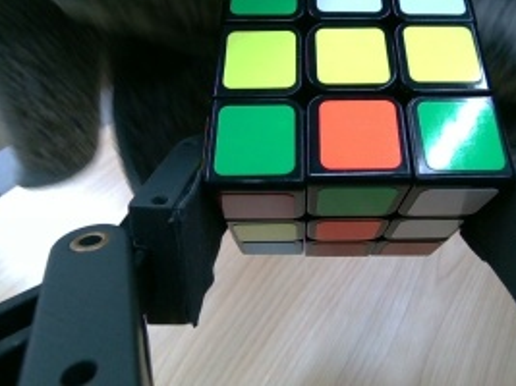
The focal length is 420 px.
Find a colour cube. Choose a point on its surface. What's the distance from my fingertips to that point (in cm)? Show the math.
Where the fingertips would meet: pixel (336, 182), depth ≈ 11.4 cm
Colour cube: pixel (356, 159), depth ≈ 8.0 cm
Forward = object depth - fingertip depth = 8.0 - 11.4 = -3.4 cm
Right of the fingertips ≈ 0.1 cm
Down from the fingertips ≈ -0.7 cm
Total distance = sqrt(forward^2 + right^2 + down^2) = sqrt((-3.4)^2 + 0.1^2 + (-0.7)^2) = 3.5 cm
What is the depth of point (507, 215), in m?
0.08
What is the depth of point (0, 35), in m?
0.11
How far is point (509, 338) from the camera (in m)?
0.21
